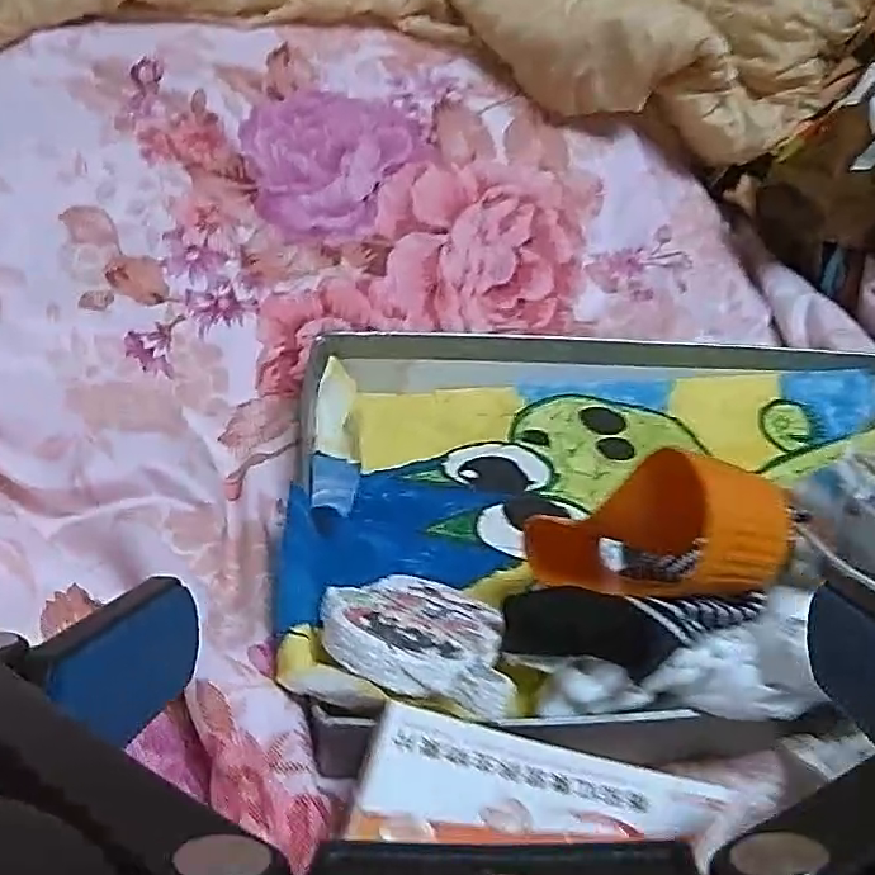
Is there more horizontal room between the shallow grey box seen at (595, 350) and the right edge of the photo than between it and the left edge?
no
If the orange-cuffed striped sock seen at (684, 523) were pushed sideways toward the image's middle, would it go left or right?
left
